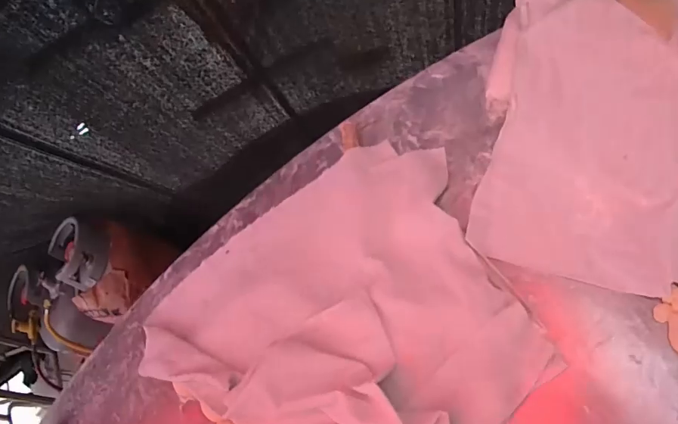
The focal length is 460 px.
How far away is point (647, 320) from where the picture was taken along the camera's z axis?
0.47 meters

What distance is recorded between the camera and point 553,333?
1.752 ft

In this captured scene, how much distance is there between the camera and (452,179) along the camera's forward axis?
67.8 cm

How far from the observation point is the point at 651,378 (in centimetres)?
44.0

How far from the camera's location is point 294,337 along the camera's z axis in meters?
0.65

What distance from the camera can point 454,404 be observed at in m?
0.52

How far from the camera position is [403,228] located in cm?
66.2

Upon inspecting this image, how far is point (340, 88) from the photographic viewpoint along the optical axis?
1291 mm

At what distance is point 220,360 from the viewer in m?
0.69

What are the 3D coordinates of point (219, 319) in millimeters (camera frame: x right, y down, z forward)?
(-205, 163, 739)
